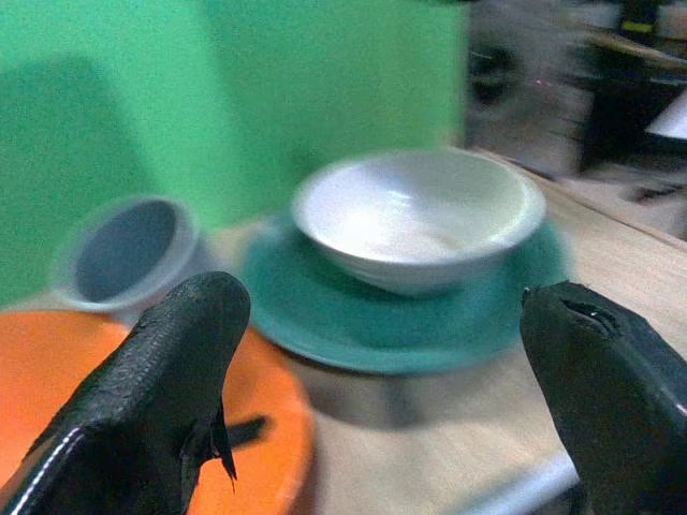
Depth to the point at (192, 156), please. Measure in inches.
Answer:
Approximately 14.1 in
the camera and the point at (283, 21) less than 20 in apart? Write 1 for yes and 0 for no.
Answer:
1
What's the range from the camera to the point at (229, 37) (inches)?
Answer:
Approximately 12.8 in
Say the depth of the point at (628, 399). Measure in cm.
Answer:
Approximately 6.5 cm
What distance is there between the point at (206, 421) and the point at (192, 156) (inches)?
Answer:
Approximately 12.5 in
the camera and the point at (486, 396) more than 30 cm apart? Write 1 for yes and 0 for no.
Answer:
0
